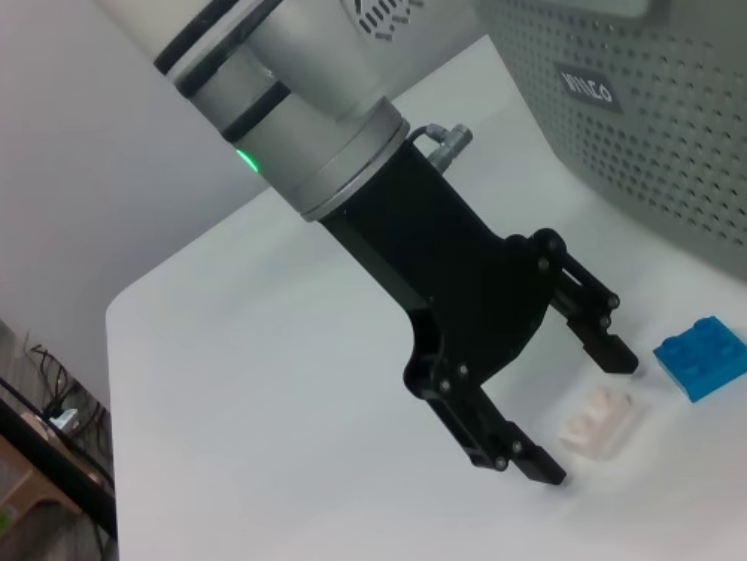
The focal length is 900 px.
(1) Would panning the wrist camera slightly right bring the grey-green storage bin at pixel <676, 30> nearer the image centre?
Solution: yes
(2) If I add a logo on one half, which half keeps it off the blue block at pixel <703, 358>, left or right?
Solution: left
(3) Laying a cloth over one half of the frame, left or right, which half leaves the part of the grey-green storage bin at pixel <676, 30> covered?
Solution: right
